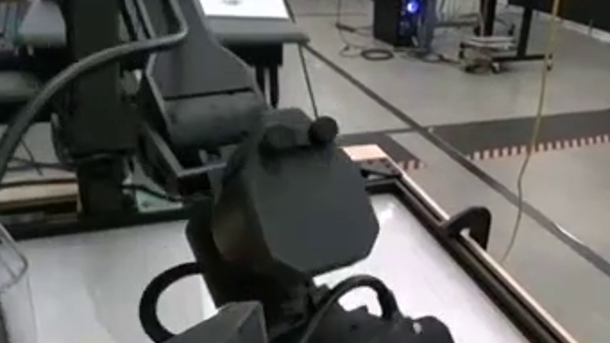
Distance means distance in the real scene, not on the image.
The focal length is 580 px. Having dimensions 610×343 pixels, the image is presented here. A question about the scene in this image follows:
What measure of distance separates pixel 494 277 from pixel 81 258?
449 mm

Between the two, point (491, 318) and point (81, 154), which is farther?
point (81, 154)

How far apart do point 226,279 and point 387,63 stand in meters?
4.843

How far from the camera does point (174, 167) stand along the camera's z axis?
31.0cm

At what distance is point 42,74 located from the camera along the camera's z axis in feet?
3.504

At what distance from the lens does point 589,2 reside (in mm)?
5955

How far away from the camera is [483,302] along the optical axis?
572 millimetres

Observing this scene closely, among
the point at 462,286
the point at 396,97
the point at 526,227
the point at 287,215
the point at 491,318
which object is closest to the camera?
the point at 287,215

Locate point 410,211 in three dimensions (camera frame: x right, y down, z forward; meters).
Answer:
(0.141, 0.053, 0.757)

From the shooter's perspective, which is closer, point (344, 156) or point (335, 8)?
point (344, 156)

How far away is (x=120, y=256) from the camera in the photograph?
0.669 metres

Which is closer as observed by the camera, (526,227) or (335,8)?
(526,227)

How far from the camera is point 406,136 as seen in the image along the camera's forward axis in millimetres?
3409

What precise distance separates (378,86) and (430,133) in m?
0.988

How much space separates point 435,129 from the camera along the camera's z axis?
11.673ft

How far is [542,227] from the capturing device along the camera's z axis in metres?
2.449

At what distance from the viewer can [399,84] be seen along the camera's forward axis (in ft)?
14.529

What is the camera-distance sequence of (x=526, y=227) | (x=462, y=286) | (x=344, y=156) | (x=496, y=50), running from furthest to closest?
(x=496, y=50), (x=526, y=227), (x=462, y=286), (x=344, y=156)

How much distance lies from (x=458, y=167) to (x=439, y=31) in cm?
287.2

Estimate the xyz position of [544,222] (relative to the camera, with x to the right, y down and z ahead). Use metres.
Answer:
(1.084, 0.225, 2.490)

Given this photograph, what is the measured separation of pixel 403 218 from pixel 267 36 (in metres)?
0.497

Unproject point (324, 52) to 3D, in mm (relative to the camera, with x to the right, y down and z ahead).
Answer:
(195, -1015, 5174)

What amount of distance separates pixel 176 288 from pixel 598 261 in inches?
81.85
